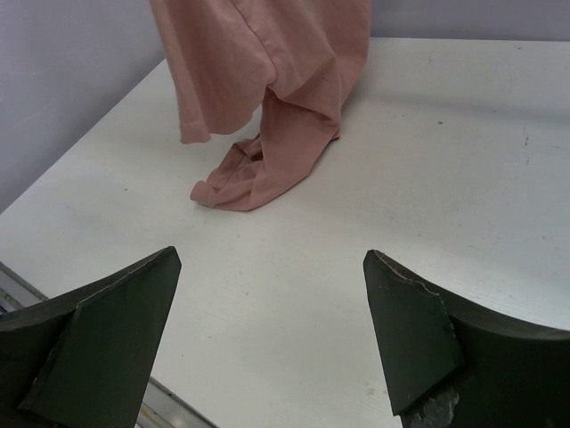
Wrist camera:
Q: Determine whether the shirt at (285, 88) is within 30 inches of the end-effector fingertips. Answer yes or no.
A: Yes
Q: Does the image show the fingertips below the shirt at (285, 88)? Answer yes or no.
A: Yes
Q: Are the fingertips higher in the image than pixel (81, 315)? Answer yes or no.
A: Yes
